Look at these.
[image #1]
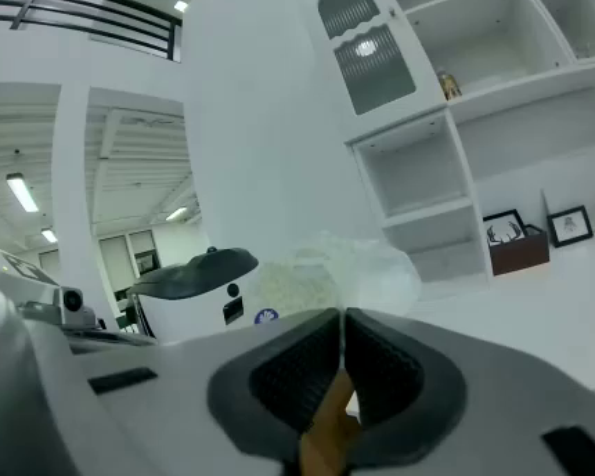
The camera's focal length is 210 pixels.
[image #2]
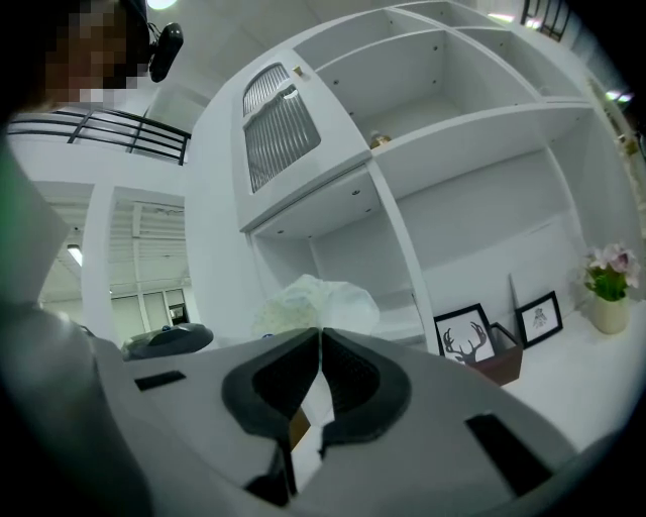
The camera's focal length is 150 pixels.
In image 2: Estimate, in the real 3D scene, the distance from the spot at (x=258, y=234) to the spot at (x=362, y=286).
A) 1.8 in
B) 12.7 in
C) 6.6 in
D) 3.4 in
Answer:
B
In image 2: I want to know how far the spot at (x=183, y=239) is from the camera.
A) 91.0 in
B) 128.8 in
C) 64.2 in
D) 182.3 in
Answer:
A
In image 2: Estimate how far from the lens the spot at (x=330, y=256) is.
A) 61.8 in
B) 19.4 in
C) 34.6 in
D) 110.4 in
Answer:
B
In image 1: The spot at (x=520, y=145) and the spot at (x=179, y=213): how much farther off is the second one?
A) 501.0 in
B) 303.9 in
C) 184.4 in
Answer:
C
